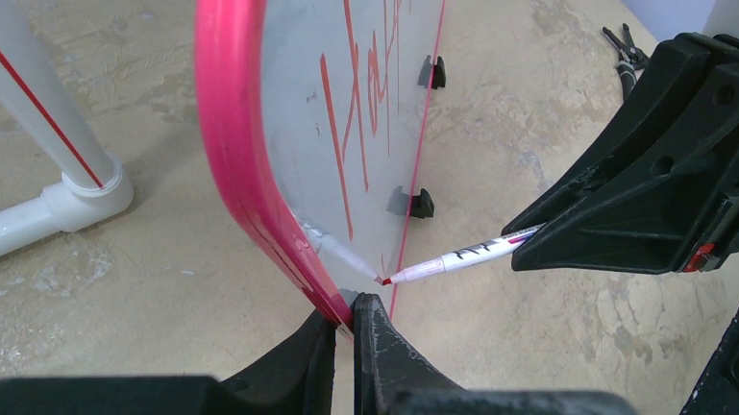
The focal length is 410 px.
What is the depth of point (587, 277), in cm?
41.2
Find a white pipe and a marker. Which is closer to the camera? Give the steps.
White pipe: pixel (4, 58), depth ~ 15.0 cm
Marker: pixel (462, 258), depth ~ 21.3 cm
Depths: 15.0 < 21.3
Closer to the camera: white pipe
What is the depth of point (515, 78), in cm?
47.1
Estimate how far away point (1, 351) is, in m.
0.255
